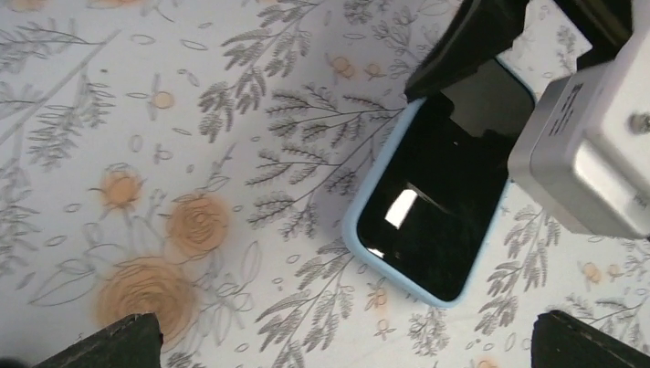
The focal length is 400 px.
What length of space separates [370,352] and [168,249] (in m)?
0.11

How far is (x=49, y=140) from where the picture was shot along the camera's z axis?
7.18 inches

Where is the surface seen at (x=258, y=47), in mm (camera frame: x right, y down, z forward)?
(-36, -75, 220)

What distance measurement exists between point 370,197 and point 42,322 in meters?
0.15

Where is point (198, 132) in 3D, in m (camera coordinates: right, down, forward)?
(-0.063, -0.026, 0.201)

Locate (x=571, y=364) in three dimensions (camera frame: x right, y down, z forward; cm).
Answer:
(4.9, 3.6, 7.6)

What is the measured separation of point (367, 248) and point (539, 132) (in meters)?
0.09

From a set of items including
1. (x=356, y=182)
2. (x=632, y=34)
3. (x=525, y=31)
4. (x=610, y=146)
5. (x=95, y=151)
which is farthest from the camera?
(x=525, y=31)

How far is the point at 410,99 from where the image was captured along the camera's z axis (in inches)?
8.29

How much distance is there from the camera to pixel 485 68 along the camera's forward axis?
232mm

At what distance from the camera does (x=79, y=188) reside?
0.18 metres

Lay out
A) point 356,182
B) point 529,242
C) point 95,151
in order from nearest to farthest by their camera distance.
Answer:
1. point 95,151
2. point 356,182
3. point 529,242

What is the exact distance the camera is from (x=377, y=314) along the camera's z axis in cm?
20.3

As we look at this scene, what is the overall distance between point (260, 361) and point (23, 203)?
12.6 centimetres

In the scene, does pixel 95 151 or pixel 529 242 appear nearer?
pixel 95 151

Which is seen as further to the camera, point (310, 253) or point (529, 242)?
point (529, 242)

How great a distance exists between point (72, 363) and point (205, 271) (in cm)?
11.9

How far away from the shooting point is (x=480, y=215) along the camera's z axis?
0.21 metres

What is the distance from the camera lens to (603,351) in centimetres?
6.7

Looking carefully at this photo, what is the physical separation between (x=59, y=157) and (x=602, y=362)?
0.687ft

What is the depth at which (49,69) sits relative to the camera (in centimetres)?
18.9

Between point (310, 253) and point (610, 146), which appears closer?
point (610, 146)

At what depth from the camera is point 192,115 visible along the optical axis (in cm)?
20.2
